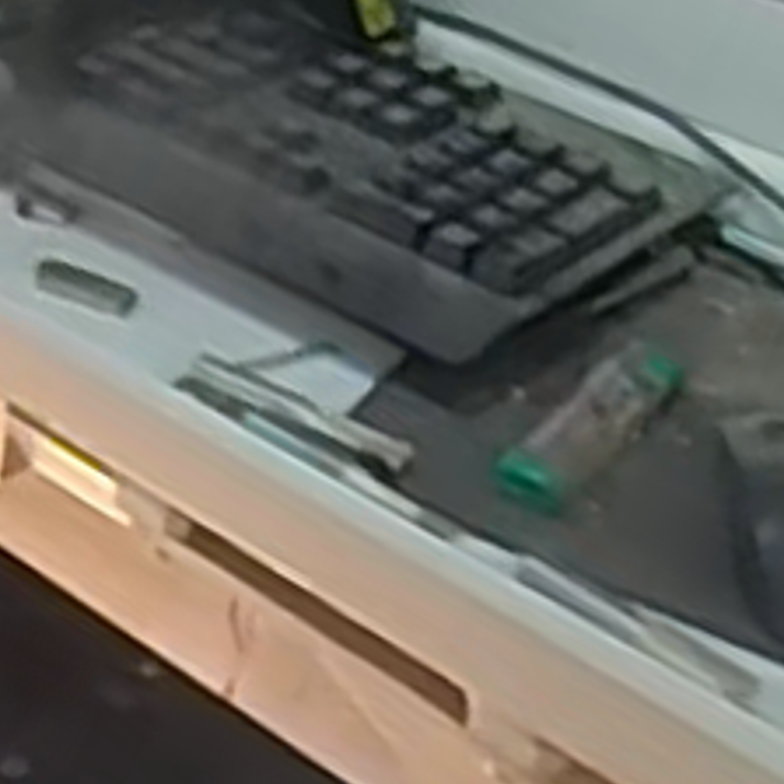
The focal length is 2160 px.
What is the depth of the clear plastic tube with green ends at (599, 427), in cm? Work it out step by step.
Endpoints: (515, 498), (663, 355)
Real size: about 6.1 cm
Size in the image = sqrt((663 - 515)^2 + (498 - 355)^2) = 206 px
Depth = focal length * real size / size in the image = 2160 * 6.1 / 206 = 64.0 cm
